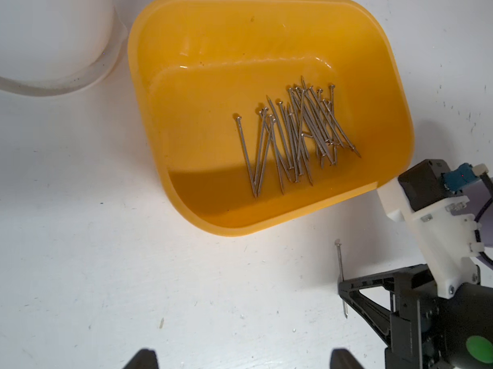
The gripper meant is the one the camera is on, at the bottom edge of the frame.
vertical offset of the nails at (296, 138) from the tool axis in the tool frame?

Up: 0.8 inches

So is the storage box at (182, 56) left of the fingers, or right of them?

Left

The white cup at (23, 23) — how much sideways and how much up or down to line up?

Left: 4.2 inches / up: 4.1 inches

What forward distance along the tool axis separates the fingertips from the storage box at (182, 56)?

Around 8.1 inches

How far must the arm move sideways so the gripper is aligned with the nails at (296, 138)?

Right: 2.0 inches

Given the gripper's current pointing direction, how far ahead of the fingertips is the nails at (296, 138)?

Around 8.7 inches

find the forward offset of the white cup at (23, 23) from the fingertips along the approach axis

Around 3.6 inches

